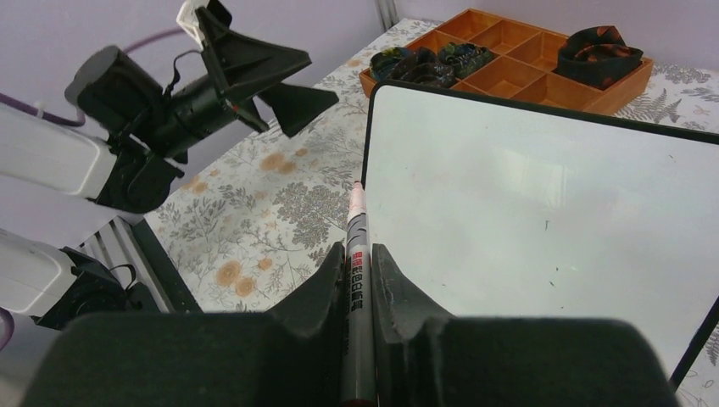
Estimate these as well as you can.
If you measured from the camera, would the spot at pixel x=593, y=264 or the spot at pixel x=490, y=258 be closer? The spot at pixel x=593, y=264.
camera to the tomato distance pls Not found.
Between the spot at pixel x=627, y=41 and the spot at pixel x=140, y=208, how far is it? ~0.700 m.
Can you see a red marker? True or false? True.
